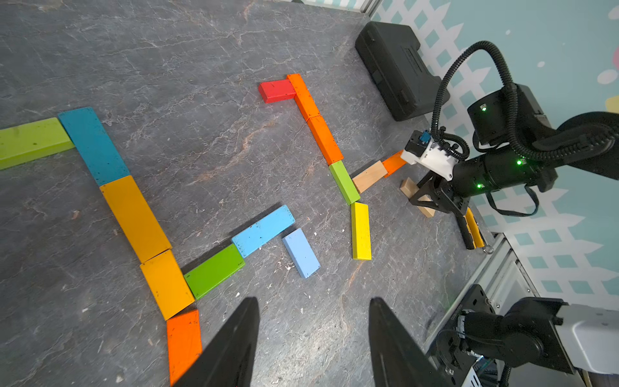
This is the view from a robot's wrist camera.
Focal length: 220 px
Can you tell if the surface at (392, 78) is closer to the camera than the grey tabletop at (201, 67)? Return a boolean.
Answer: false
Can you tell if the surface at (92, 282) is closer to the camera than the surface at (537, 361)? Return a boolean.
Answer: true
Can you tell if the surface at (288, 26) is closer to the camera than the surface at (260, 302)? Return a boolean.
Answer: false
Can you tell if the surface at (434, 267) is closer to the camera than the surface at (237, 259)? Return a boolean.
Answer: false
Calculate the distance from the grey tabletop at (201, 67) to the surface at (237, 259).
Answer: 287 millimetres
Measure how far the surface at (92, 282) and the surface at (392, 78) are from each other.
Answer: 603 millimetres
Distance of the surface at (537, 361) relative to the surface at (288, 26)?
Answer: 684 millimetres
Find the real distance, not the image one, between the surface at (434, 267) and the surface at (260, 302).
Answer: 343 millimetres
